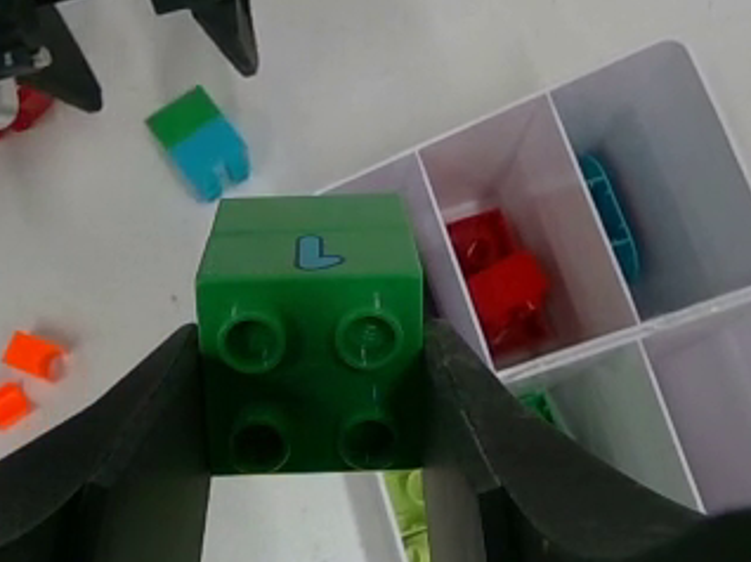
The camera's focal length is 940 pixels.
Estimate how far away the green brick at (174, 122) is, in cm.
43.6
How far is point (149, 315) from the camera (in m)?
0.44
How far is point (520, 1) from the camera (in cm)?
48.8
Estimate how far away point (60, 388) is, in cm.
42.6
